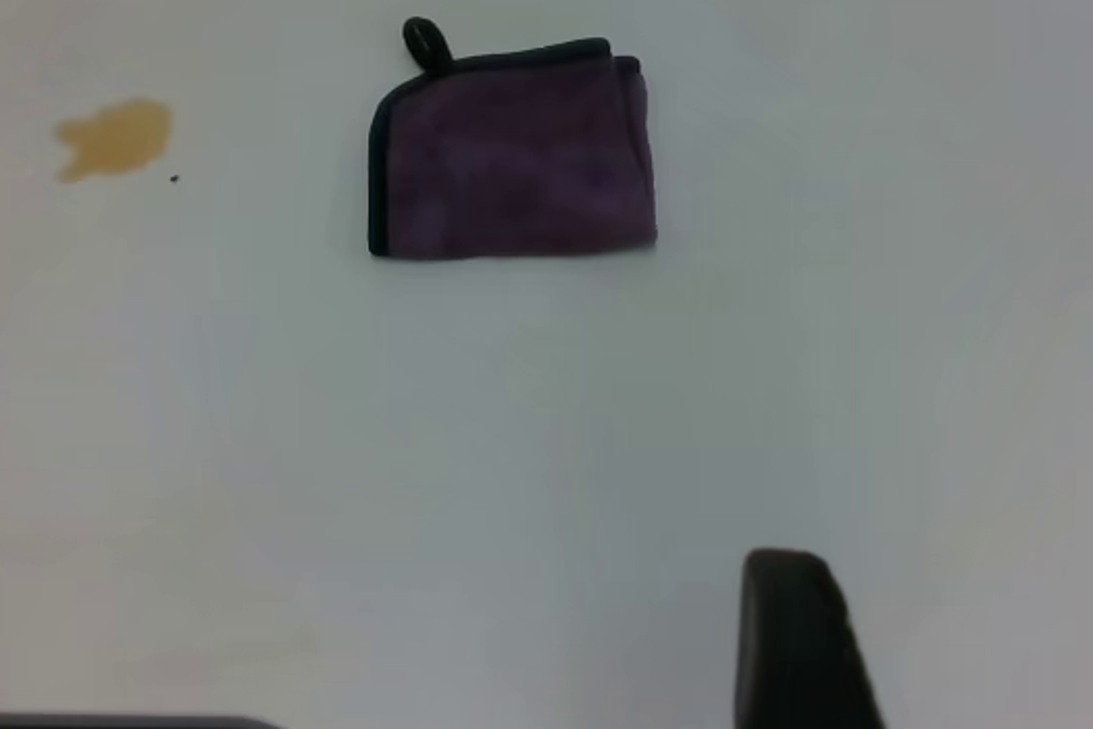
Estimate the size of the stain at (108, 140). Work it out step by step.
Physical size ≈ 4.4 cm
Edge pixels: (73, 150), (168, 126)
Size in the image = √((168 - 73)² + (150 - 126)²) = 98 px
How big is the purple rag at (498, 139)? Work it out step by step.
Physical size ≈ 12.6 cm
Edge pixels: (371, 139), (646, 139)
Size in the image = 646 - 371 = 275 px
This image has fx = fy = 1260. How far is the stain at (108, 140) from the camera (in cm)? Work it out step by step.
Depth = focal length × physical size / size in the image = 1260 × 4.4 / 98 = 56.6 cm
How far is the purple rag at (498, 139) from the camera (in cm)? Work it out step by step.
Depth = focal length × physical size / size in the image = 1260 × 12.6 / 275 = 57.7 cm
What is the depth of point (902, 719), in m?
0.45
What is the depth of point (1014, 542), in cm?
48.7
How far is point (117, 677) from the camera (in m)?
0.46
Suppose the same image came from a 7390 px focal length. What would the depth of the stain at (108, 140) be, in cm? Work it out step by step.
Depth = focal length × physical size / size in the image = 7390 × 4.4 / 98 = 331.8 cm
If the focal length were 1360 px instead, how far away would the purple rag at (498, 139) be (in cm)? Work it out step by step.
Depth = focal length × physical size / size in the image = 1360 × 12.6 / 275 = 62.3 cm
